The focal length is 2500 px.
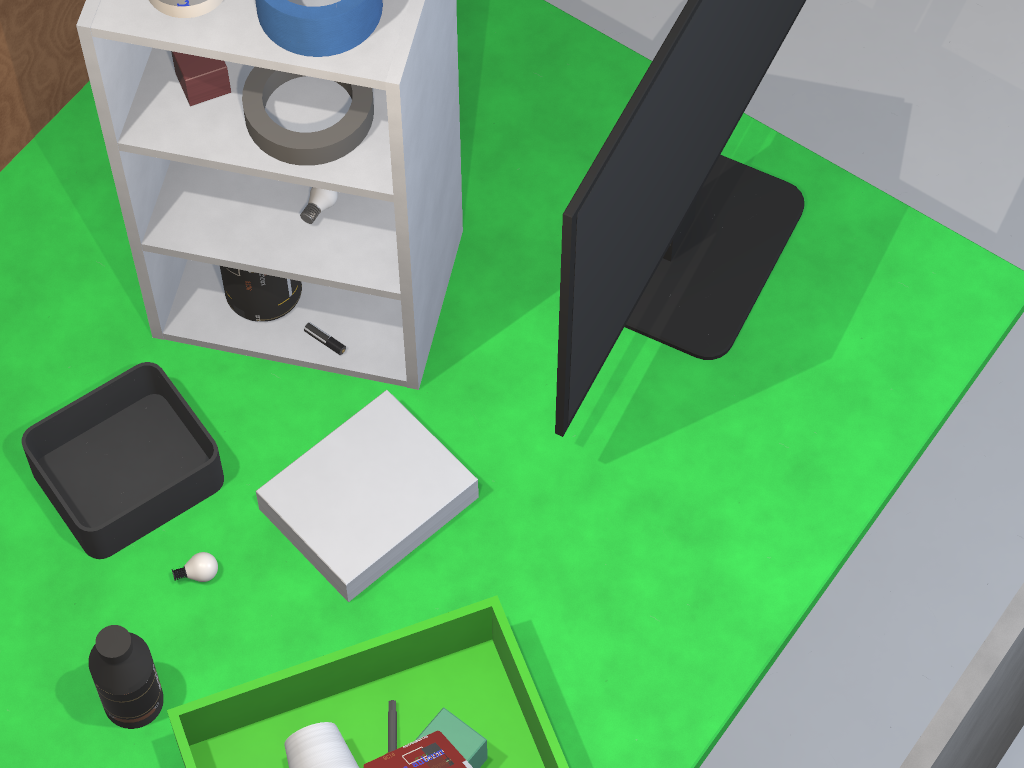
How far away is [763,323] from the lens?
239.4 cm

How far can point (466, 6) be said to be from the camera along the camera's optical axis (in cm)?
258.0

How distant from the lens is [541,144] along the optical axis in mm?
2496

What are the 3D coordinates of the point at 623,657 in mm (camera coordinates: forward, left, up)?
(2223, -99, -244)

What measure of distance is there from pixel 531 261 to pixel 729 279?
0.633 feet

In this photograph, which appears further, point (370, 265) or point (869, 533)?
point (869, 533)

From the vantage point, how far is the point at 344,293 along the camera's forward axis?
2396mm

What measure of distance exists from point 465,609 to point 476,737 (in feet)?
0.366

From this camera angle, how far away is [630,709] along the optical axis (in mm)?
2199

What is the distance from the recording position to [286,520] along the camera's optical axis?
224.7 centimetres

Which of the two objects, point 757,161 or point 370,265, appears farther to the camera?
point 757,161

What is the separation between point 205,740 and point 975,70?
5.376 ft

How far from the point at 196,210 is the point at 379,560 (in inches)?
14.04

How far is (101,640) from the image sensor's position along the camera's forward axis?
208.9cm

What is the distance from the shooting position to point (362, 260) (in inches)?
87.74

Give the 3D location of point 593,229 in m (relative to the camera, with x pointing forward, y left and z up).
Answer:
(1.999, -0.065, 0.124)

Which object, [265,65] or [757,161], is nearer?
[265,65]
